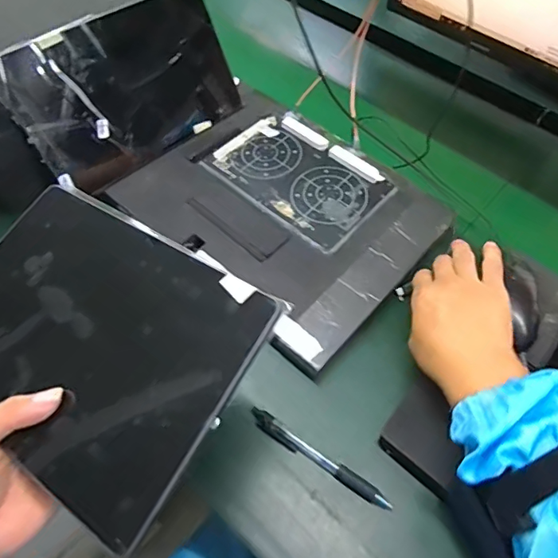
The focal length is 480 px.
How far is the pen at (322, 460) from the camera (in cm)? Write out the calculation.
Opposite edges: (251, 412), (392, 510)
Actual size across the line of sight ≈ 14.9 cm
Size in pixels = √((392 − 251)² + (510 − 412)²) = 172 px
Distance from the camera = focal length × actual size / size in pixels = 480 × 14.9 / 172 = 41.6 cm
